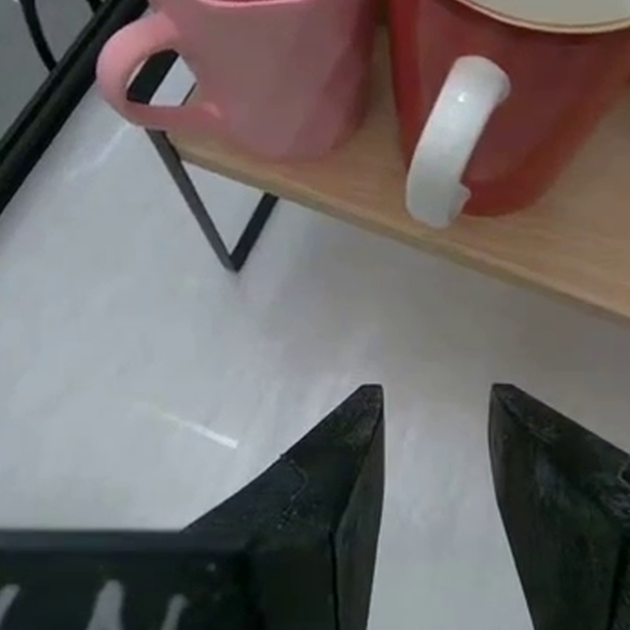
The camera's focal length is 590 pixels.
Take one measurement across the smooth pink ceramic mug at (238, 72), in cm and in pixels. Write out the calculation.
Actual span ≈ 9.6 cm
Endpoints: (98, 72), (368, 72)
Apparent span = 368 − 98 = 270 px
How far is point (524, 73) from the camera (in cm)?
17.1
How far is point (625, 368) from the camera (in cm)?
39.9
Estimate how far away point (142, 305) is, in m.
0.413
